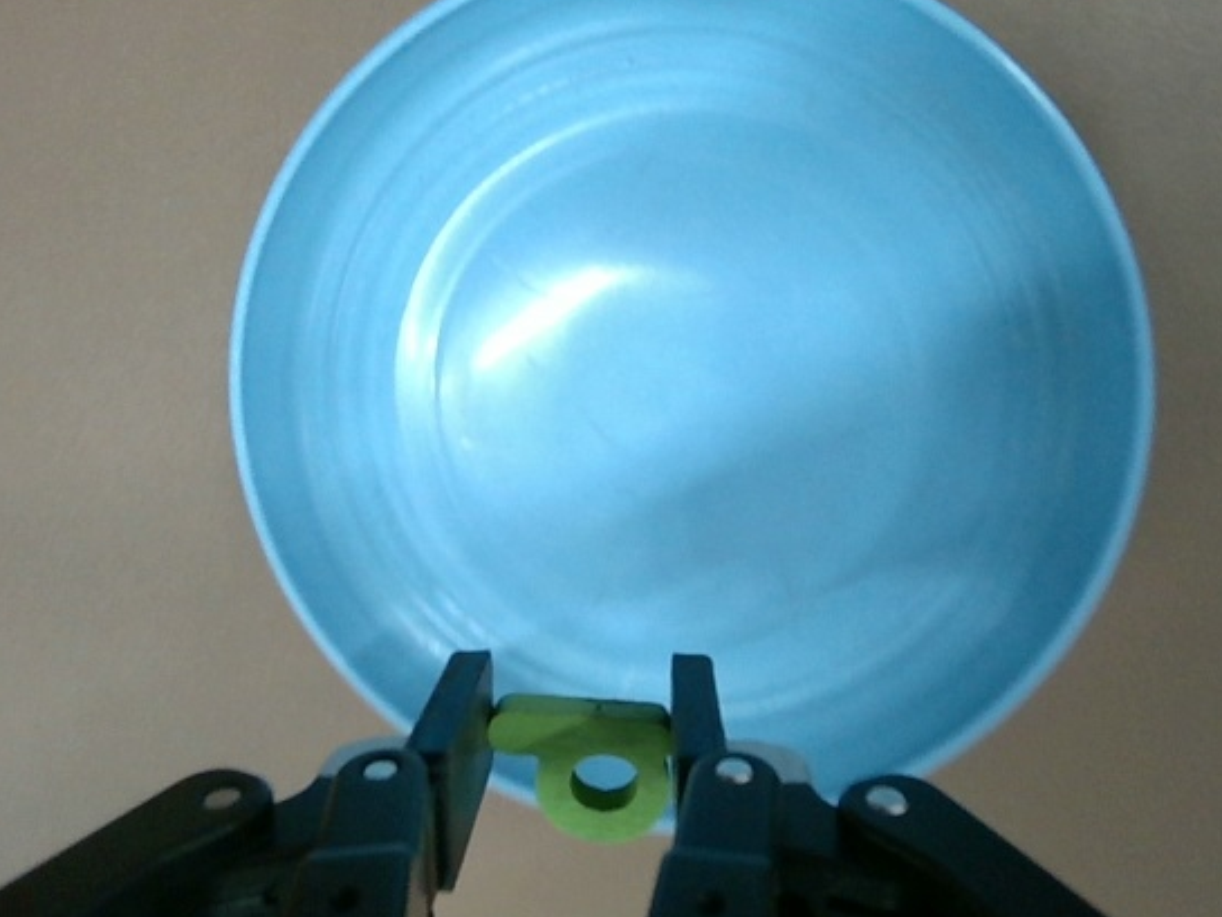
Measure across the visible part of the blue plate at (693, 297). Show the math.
True size ~ 19.4 cm
Opposite edges: (244, 274), (1149, 422)
Size in the image = sqrt((1149 - 244)**2 + (422 - 274)**2) = 917 px
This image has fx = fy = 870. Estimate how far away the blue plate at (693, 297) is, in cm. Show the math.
Depth = focal length * true size / size in the image = 870 * 19.4 / 917 = 18.4 cm
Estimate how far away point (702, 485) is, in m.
0.212
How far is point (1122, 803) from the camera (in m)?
0.224
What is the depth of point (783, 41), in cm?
18.3
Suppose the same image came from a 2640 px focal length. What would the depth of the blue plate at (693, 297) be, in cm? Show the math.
Depth = focal length * true size / size in the image = 2640 * 19.4 / 917 = 55.9 cm
